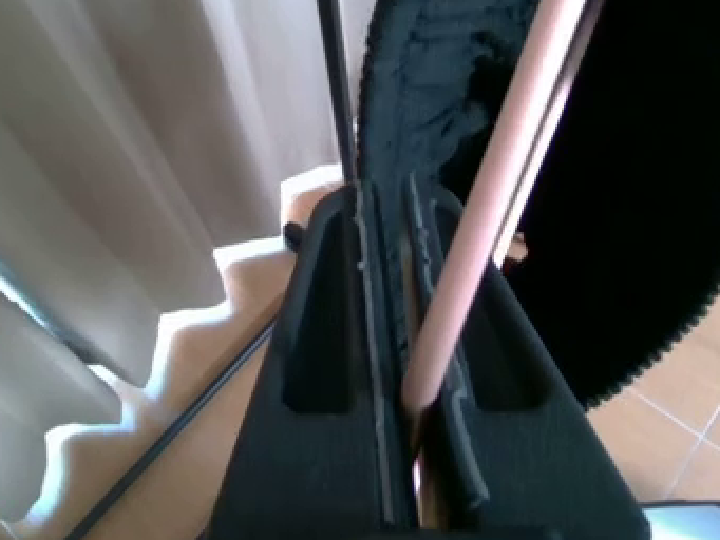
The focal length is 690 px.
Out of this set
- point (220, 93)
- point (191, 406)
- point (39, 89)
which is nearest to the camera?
point (39, 89)

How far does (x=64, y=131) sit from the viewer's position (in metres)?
0.779

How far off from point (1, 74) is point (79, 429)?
2.382 ft

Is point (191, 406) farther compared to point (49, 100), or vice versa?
point (191, 406)

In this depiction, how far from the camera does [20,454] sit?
105.8 cm

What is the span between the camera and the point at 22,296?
87.4 centimetres

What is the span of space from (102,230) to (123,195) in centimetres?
6.1

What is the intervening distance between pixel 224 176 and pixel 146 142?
0.645 ft

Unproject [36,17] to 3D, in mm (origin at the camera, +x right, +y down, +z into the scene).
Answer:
(-324, -254, 665)

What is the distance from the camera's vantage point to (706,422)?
3.858 ft

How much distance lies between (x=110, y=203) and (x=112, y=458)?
49.7cm

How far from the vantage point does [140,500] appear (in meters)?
1.134

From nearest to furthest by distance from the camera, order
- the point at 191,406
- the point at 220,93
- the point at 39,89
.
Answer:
the point at 39,89
the point at 220,93
the point at 191,406

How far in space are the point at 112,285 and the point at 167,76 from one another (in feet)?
1.117

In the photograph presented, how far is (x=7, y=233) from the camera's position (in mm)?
790

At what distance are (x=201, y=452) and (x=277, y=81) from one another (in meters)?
0.629

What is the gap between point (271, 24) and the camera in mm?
943

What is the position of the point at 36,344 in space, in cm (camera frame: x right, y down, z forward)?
(-44.6, 10.3, 93.9)

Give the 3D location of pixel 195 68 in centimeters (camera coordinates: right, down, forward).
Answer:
(-21.5, -26.5, 88.1)

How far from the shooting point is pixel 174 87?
34.28 inches

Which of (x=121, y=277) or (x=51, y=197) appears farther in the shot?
(x=121, y=277)

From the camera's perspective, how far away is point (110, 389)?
1177mm
